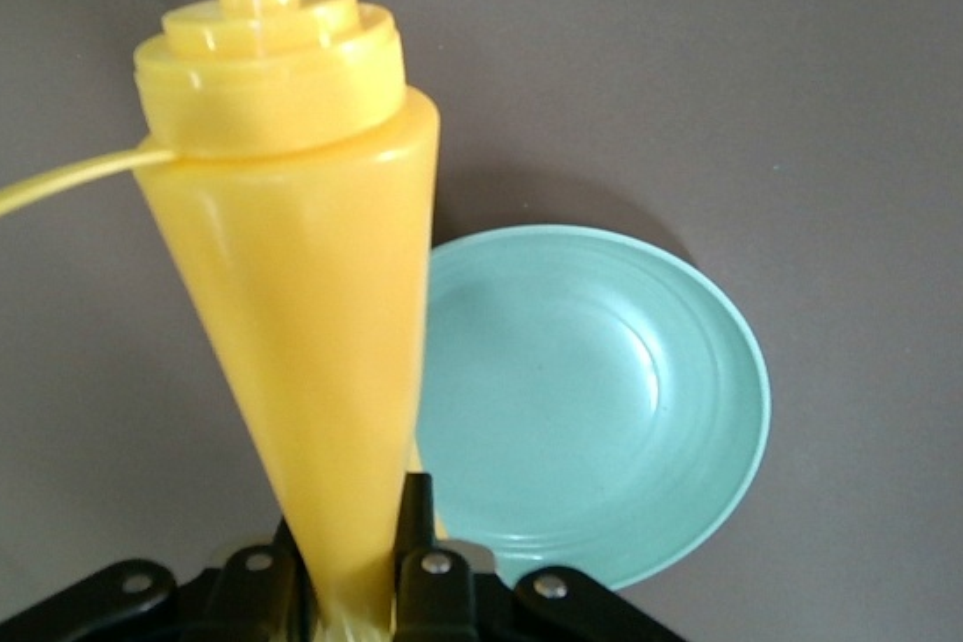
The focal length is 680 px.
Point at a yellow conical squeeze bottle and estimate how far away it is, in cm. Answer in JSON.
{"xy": [293, 197], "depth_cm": 8.4}
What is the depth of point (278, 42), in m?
0.09
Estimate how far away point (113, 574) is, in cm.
11.0
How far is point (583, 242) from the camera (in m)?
0.26
